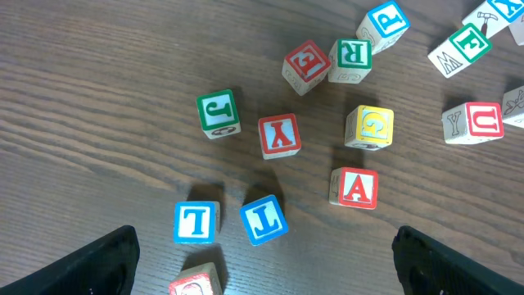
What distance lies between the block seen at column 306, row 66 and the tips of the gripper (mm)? About 168 mm.
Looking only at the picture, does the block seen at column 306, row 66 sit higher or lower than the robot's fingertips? Higher.
